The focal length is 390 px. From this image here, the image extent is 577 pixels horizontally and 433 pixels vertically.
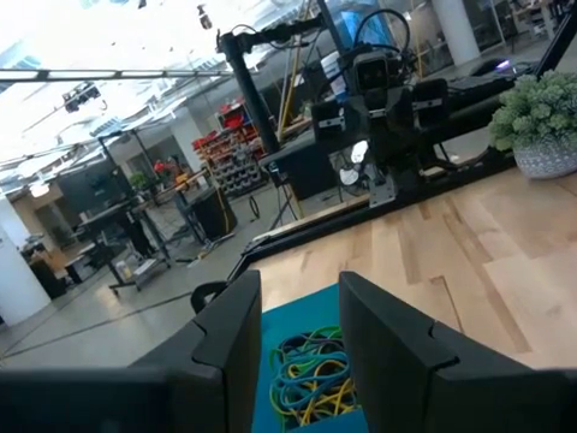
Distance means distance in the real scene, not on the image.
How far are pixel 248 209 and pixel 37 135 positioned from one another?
2497 mm

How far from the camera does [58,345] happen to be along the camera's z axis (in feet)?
10.22

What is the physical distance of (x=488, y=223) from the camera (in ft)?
1.37

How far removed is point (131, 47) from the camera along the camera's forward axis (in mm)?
4073

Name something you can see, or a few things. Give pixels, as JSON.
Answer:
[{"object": "rubber bands", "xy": [311, 368]}]

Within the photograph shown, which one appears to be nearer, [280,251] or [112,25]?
[280,251]

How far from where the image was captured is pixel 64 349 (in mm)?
2985

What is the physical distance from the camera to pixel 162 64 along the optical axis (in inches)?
166.44

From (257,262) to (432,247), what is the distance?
0.28 metres

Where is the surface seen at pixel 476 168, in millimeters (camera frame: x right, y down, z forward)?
(246, -62, 524)

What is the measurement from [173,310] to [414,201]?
2454mm

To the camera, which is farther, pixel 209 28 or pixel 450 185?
pixel 209 28

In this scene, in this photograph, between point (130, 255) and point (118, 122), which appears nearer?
point (130, 255)

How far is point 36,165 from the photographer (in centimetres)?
414.2

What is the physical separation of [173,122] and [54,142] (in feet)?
4.44

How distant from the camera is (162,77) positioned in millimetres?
4244

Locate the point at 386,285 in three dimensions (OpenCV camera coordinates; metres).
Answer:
(0.101, 0.071, 0.408)

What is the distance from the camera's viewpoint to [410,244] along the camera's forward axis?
0.45m
